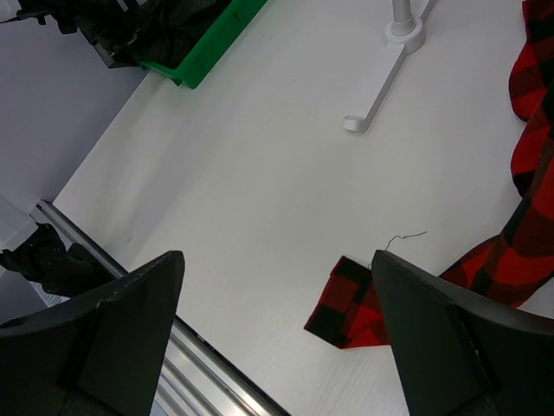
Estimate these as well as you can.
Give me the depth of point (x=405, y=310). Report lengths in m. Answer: Close to 0.111 m.
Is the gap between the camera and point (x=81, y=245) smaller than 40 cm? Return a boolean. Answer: False
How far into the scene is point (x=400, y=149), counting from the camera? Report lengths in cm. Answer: It's 45.8 cm away.
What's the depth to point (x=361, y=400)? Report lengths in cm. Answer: That's 35.9 cm.
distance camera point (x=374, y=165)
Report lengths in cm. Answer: I'd estimate 46.4 cm.
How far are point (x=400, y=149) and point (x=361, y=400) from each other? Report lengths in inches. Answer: Somewhere around 12.3 in.
